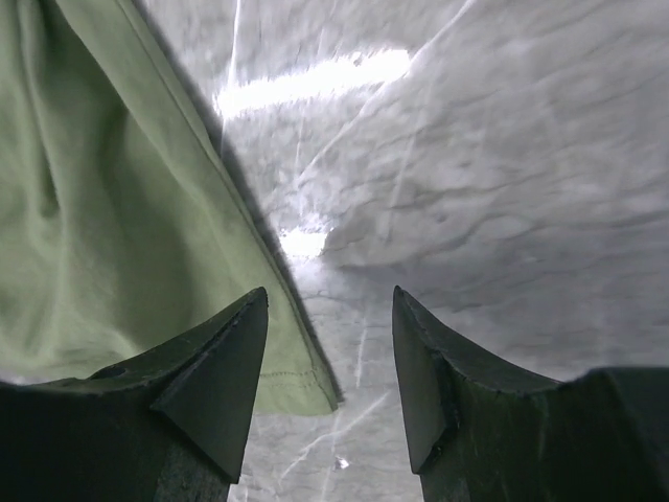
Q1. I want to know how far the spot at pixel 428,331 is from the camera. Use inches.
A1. I'd estimate 4.0 in.

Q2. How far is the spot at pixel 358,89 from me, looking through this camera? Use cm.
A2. Close to 14.2 cm.

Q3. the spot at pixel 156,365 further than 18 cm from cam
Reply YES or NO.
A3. NO

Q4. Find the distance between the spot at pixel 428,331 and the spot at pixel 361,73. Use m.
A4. Just about 0.090 m.

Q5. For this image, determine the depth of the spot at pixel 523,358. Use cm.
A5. Looks like 15.1 cm.

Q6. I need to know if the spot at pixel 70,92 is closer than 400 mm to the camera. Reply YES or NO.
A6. YES

